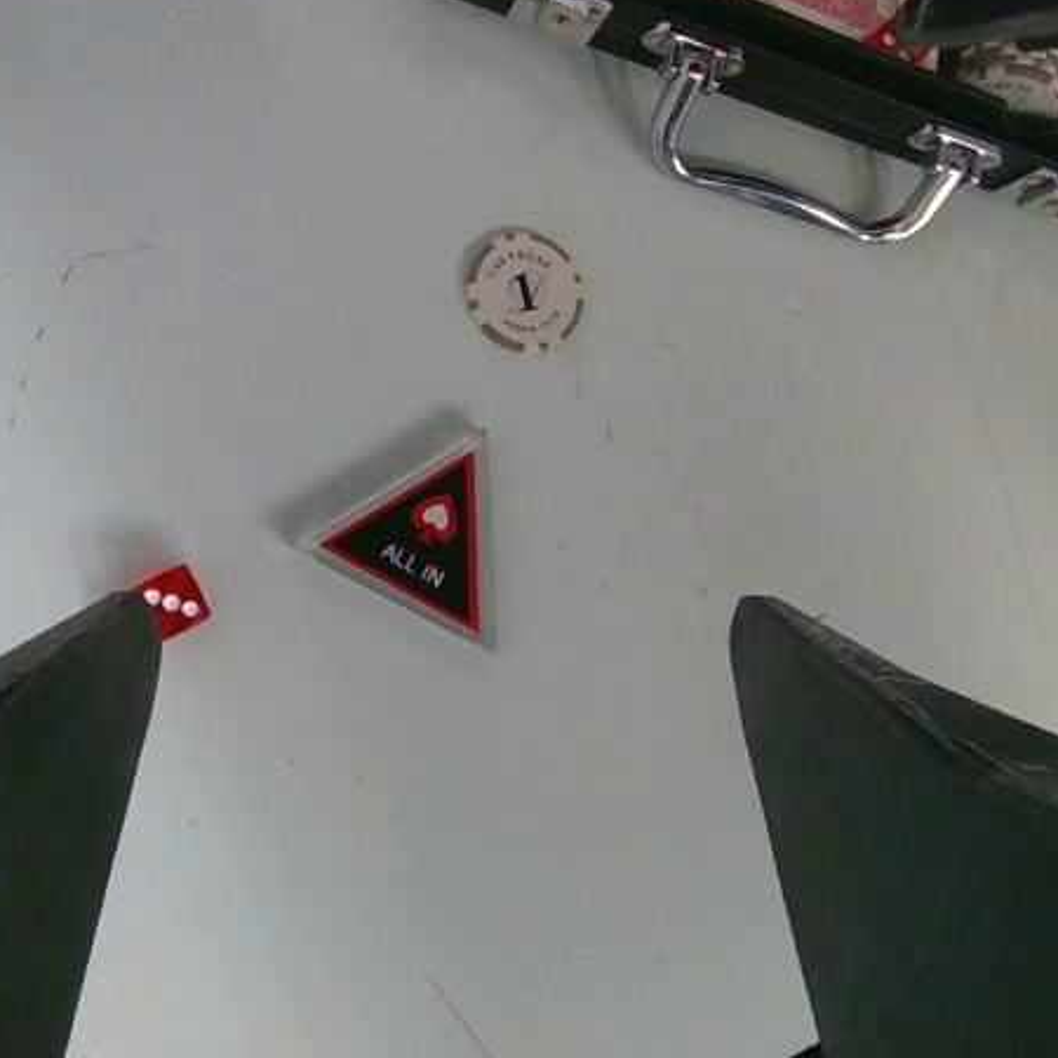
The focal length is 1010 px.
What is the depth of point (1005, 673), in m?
0.375
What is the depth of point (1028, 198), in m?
0.372
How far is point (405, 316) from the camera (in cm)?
32.3
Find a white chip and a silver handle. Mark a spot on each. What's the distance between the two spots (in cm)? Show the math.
White chip: pixel (523, 280), depth ≈ 33.3 cm
Silver handle: pixel (697, 64), depth ≈ 32.5 cm
Offset in the image plane ≈ 8.8 cm
Depth offset = 33.3 − 32.5 = 0.8 cm
Total distance = √(offset in the image plane² + depth offset²) = √(8.8² + 0.8²) = 8.8 cm
